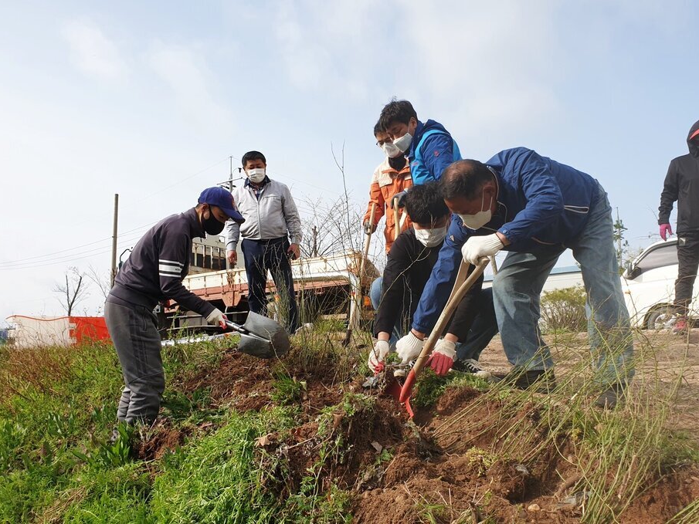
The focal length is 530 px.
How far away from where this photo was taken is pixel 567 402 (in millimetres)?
2235

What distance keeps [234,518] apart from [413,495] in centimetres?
72

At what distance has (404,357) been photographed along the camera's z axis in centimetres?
319

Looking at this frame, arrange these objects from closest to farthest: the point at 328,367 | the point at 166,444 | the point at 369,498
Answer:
the point at 369,498 < the point at 166,444 < the point at 328,367

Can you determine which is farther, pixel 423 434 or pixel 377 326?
pixel 377 326

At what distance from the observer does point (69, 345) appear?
5.91 m

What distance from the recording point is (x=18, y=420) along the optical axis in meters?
3.98

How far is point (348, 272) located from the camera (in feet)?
12.1

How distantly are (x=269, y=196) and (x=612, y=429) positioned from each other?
3903 millimetres

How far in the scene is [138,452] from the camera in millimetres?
3019

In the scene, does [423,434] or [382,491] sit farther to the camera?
[423,434]

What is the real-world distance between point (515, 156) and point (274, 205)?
2.61 m

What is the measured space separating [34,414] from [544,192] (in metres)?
3.92

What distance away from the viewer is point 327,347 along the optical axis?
11.9 feet

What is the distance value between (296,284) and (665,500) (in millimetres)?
4073

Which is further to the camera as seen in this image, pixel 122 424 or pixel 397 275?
pixel 397 275

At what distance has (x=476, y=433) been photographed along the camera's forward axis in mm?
2457

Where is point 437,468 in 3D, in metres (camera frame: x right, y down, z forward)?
(0.36, 0.85, 2.17)

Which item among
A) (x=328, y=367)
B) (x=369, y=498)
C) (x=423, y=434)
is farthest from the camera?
(x=328, y=367)

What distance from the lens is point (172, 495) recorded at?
7.77ft

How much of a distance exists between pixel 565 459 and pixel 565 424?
0.20 m

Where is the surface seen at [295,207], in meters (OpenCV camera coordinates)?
(-0.54, -0.54, 5.32)

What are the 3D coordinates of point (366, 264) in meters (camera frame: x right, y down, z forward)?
(0.14, 0.02, 4.28)
